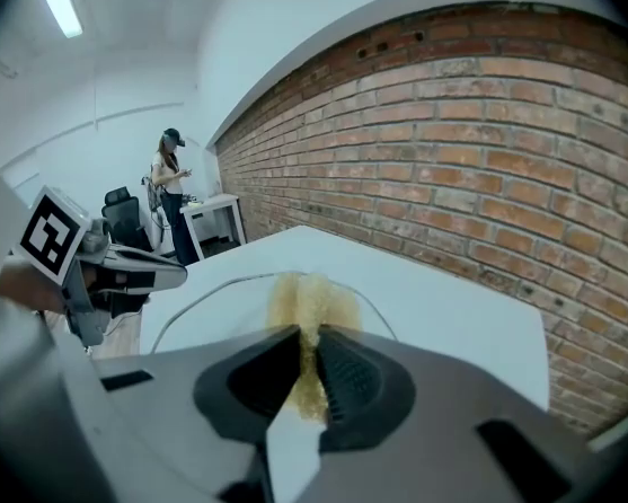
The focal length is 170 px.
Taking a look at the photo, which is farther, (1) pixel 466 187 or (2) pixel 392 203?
(2) pixel 392 203

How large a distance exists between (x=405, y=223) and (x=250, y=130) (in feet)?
3.903

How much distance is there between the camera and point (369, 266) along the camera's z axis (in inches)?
16.58

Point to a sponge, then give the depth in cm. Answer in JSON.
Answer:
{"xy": [311, 296], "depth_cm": 11.6}

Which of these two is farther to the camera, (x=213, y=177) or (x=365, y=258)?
(x=213, y=177)

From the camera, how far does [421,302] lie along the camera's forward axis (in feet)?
0.976

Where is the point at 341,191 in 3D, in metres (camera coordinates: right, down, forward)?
(0.107, -0.237, 0.644)

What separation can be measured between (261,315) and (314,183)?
622mm

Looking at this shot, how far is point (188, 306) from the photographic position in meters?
0.315

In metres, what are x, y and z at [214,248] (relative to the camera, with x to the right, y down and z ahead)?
(-1.426, -0.027, 2.255)

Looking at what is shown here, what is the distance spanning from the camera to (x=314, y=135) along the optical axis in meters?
0.636

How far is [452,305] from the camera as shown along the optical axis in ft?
0.907

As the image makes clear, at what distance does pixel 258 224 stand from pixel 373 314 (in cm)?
133.0

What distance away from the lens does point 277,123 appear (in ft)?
2.541

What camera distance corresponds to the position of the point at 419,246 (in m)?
0.483

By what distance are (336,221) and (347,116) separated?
0.411m

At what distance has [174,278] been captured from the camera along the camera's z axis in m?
0.168

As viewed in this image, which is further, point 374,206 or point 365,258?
point 374,206
